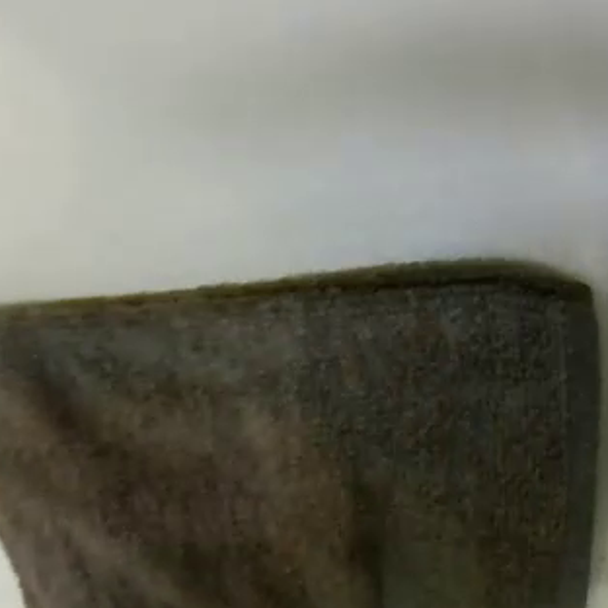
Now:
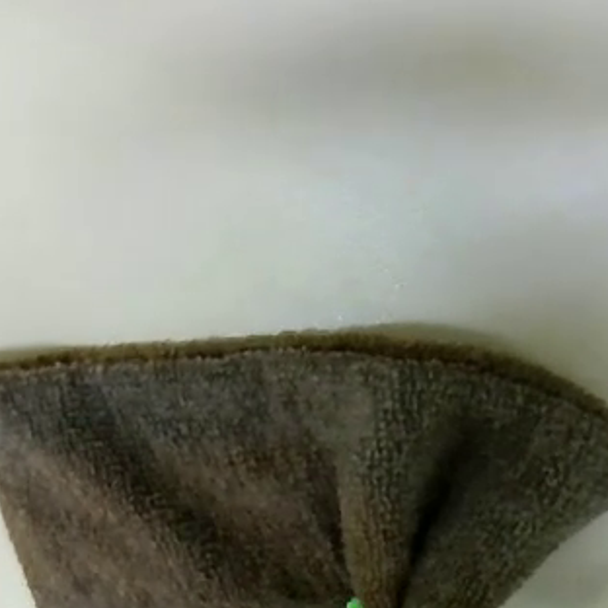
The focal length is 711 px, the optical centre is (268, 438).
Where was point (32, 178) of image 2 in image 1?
[2, 150]
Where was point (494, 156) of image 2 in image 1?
[400, 108]
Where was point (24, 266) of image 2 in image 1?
out of view
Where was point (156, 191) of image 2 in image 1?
[106, 157]
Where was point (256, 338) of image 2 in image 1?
[193, 285]
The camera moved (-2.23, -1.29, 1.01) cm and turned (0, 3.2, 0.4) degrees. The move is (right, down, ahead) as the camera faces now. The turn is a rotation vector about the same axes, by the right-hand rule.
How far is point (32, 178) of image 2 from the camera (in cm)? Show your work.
Same point in image 1: (2, 150)
Lens distortion: too large to triangulate
Depth: about 13.9 cm
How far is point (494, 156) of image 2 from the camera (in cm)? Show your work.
Same point in image 1: (400, 108)
Lens distortion: too large to triangulate
Depth: about 11.5 cm
